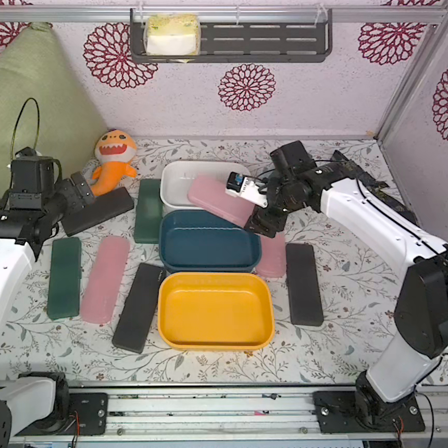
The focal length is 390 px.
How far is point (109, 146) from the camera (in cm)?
109.9
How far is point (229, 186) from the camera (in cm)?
78.9
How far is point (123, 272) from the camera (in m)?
0.950
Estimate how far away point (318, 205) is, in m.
0.636
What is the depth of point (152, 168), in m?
1.165
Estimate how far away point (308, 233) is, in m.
1.026
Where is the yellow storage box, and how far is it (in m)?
(235, 309), 0.878 m
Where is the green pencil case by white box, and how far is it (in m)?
(149, 210), 1.055 m
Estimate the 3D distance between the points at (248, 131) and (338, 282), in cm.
54.7
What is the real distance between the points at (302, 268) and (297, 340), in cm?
16.7
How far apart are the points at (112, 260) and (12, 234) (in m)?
0.453
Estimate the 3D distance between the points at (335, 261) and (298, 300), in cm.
16.6
